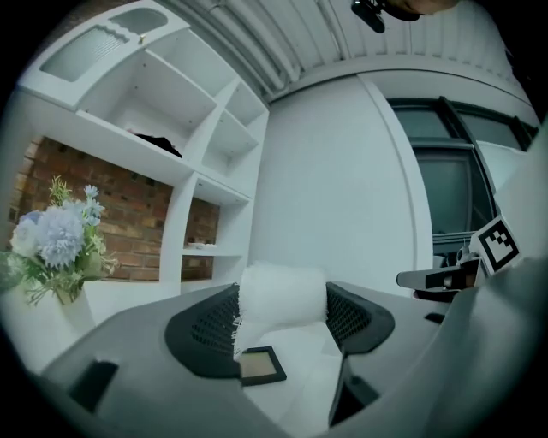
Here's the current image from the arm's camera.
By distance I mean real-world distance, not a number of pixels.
what is distance between the spot at (187, 170) and the spot at (257, 238)
645 millimeters
what is distance between the spot at (299, 214) and the spot at (268, 138)
842 millimeters
what is distance between the spot at (305, 260) and the spot at (376, 257)
370 millimeters
Which lies at the greater depth: the spot at (187, 170) or the spot at (299, 214)?
The spot at (299, 214)
From where this photo was taken, how far away is the spot at (376, 257)?
520 millimeters
camera to the spot at (257, 238) longer than camera to the spot at (268, 138)? Reply YES or NO.
NO
